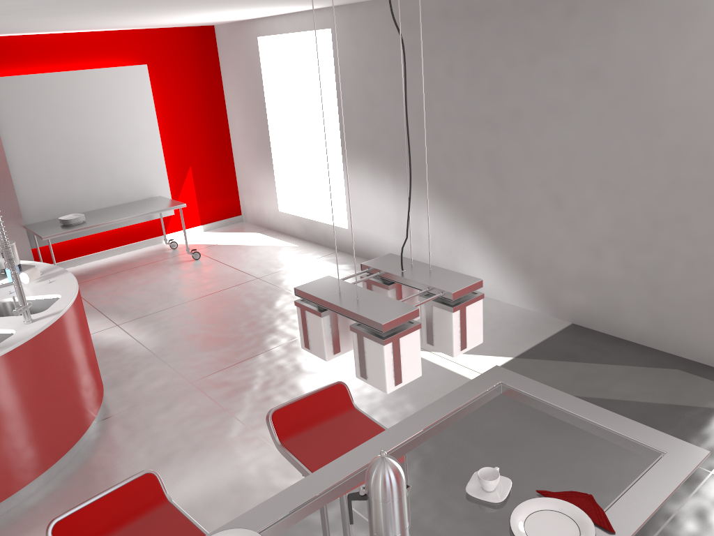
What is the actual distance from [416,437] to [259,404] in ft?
7.65

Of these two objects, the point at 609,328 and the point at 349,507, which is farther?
the point at 609,328

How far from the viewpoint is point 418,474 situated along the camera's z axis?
187cm

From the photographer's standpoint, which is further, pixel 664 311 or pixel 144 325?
pixel 144 325

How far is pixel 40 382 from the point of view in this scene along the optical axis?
3465 millimetres

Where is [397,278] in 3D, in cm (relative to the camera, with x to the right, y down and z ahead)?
(9, 2, 143)

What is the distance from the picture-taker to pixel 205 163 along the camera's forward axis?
27.0 feet

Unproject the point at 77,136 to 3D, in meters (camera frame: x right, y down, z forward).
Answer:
(-3.10, -1.46, 6.86)

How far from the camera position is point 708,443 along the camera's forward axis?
11.3ft

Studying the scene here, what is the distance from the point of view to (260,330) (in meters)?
5.30

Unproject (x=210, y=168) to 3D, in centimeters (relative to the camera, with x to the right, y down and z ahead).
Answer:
(-196, -133, 830)

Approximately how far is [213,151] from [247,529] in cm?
715

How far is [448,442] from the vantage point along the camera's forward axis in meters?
2.01

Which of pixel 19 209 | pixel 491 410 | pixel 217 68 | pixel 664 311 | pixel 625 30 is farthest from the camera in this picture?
pixel 217 68

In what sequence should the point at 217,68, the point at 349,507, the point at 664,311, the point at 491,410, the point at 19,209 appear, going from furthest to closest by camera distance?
the point at 217,68, the point at 19,209, the point at 664,311, the point at 491,410, the point at 349,507

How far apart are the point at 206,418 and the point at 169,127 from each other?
484cm

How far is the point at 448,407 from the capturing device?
220cm

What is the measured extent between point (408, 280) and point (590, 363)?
3380 mm

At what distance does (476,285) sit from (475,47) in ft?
13.4

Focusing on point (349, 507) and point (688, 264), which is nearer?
point (349, 507)

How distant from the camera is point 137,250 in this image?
7.84 m

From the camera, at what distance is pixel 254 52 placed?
738 centimetres

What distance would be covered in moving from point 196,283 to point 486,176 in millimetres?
3213
